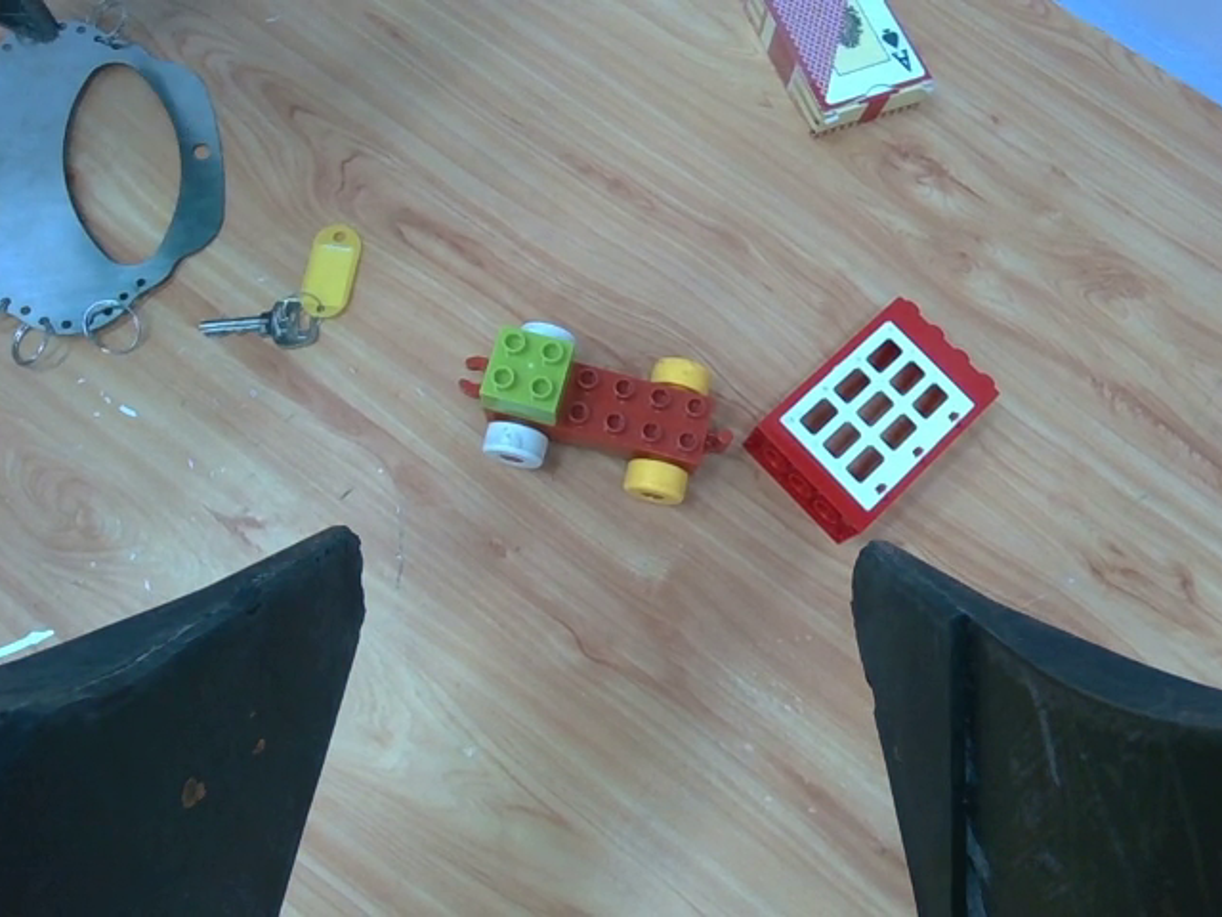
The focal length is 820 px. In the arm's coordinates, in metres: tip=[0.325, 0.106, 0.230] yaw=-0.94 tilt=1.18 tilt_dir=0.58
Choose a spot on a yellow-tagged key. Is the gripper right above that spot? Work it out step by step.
Yellow-tagged key: at (327, 272)
Where the gripper would land: (571, 643)
Offset right in the image ≈ -0.120 m
Offset up in the image ≈ 0.170 m
Image right, in the arm's axes = (cos(yaw), sin(yaw)) = (cos(-0.94), sin(-0.94)) = (0.590, -0.808)
Image up, in the arm's axes = (-sin(yaw), cos(yaw)) = (0.808, 0.590)
Move = offset right × image right + offset up × image up = -0.120 × (0.590, -0.808) + 0.170 × (0.808, 0.590) = (0.067, 0.197) m
Goal = tip + move = (0.325, 0.106) + (0.067, 0.197) = (0.392, 0.303) m
Length of the move = √(0.067² + 0.197²) = 0.208 m
Lined up (within 0.02 m)? 0.208 ≥ 0.02, so no
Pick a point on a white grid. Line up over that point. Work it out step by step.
White grid: at (871, 415)
Where the gripper would land: (571, 643)
Offset right in the image ≈ 0.129 m
Offset up in the image ≈ 0.097 m
Image right, in the arm's axes = (cos(yaw), sin(yaw)) = (cos(-0.94), sin(-0.94)) = (0.590, -0.808)
Image up, in the arm's axes = (-sin(yaw), cos(yaw)) = (0.808, 0.590)
Move = offset right × image right + offset up × image up = 0.129 × (0.590, -0.808) + 0.097 × (0.808, 0.590) = (0.154, -0.047) m
Goal = tip + move = (0.325, 0.106) + (0.154, -0.047) = (0.479, 0.059) m
Length of the move = √(0.154² + (-0.047)²) = 0.161 m
Lined up already (within 0.02 m)? 0.161 ≥ 0.02, so no
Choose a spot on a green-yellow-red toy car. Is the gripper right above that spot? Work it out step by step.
Green-yellow-red toy car: at (592, 400)
Where the gripper would land: (571, 643)
Offset right in the image ≈ 0.006 m
Offset up in the image ≈ 0.100 m
Image right, in the arm's axes = (cos(yaw), sin(yaw)) = (cos(-0.94), sin(-0.94)) = (0.590, -0.808)
Image up, in the arm's axes = (-sin(yaw), cos(yaw)) = (0.808, 0.590)
Move = offset right × image right + offset up × image up = 0.006 × (0.590, -0.808) + 0.100 × (0.808, 0.590) = (0.084, 0.054) m
Goal = tip + move = (0.325, 0.106) + (0.084, 0.054) = (0.409, 0.160) m
Length of the move = √(0.084² + 0.054²) = 0.100 m
Lined up (within 0.02 m)? 0.100 ≥ 0.02, so no
